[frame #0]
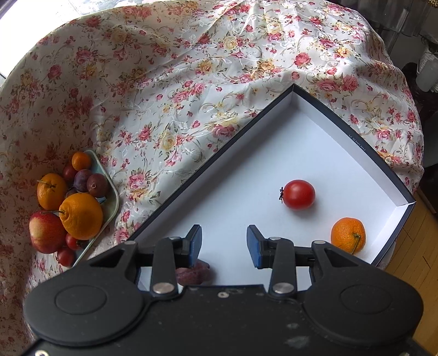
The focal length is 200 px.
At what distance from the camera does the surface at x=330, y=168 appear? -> 9 inches
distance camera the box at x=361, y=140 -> 8 inches
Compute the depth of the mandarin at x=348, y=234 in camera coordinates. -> 7 inches
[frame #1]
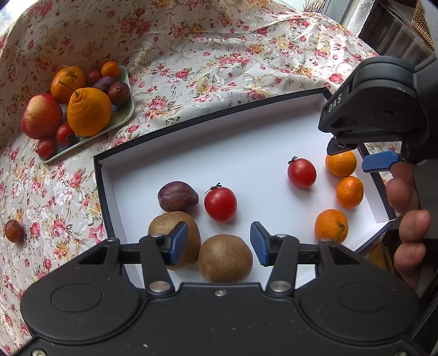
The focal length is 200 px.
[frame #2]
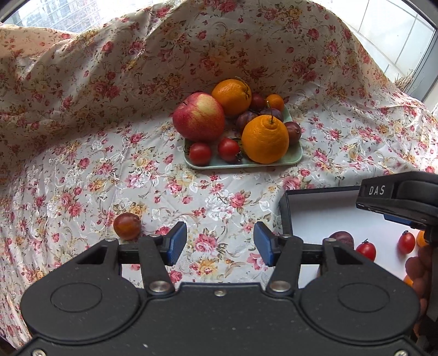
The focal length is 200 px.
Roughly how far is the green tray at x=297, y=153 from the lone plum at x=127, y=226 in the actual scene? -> 11 inches
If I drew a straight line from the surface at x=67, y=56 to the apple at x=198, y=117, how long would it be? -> 12 inches
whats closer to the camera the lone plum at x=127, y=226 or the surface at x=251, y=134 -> the lone plum at x=127, y=226
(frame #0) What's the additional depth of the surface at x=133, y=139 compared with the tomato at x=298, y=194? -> 4 inches
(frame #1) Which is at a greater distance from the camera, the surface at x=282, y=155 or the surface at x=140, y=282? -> the surface at x=282, y=155
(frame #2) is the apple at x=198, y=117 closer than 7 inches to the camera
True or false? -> false
